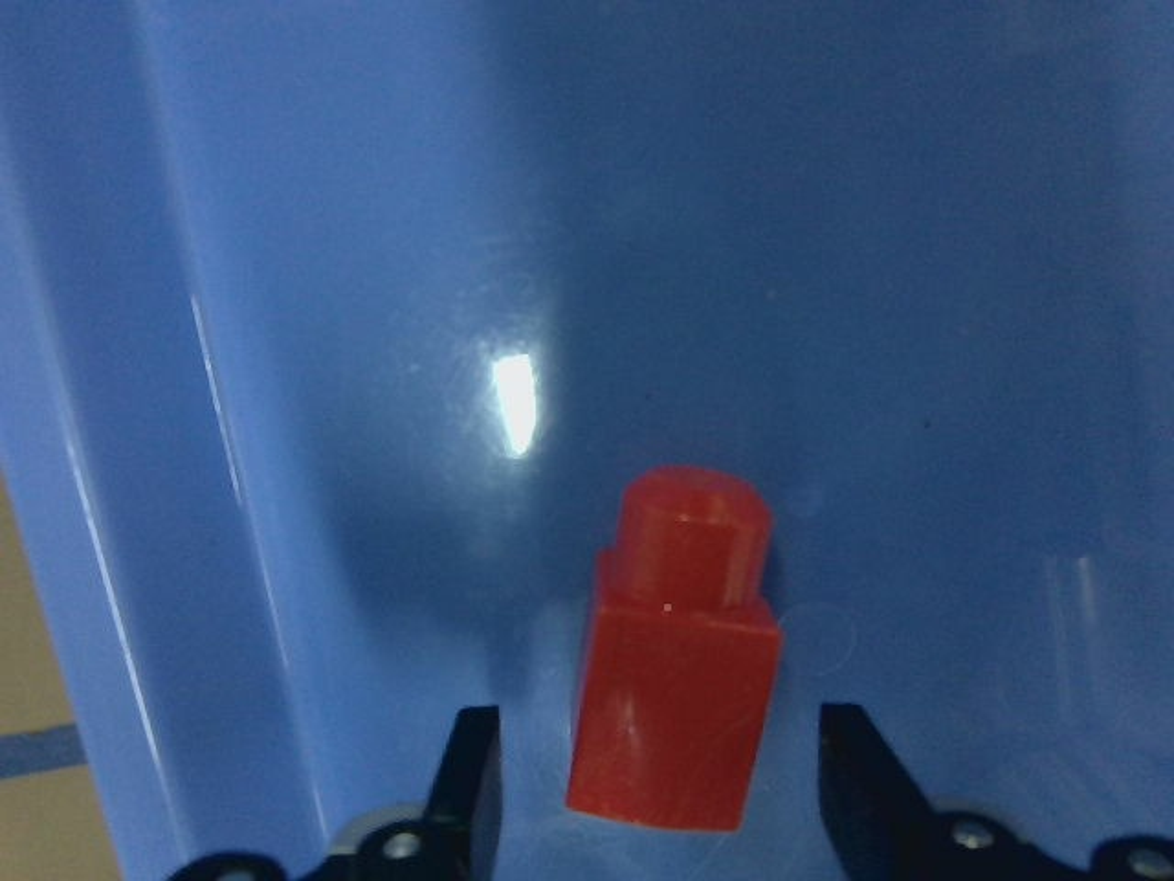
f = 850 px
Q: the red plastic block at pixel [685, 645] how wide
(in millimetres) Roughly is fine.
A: approximately 31 mm
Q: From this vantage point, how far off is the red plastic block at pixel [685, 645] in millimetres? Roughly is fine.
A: approximately 144 mm
